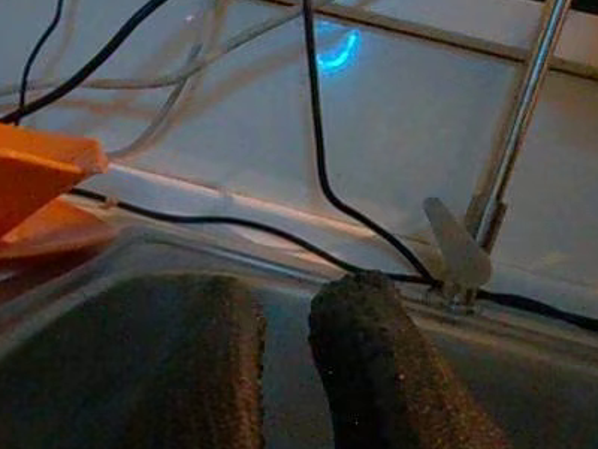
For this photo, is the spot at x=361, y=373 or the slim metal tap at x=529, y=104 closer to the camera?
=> the spot at x=361, y=373
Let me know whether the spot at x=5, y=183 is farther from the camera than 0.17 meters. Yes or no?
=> yes
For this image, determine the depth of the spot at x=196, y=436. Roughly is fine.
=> 6 centimeters
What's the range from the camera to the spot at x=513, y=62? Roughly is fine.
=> 48 centimeters
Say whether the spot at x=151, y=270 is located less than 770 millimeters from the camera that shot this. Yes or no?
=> yes
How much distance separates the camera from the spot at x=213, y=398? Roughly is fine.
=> 6 centimeters
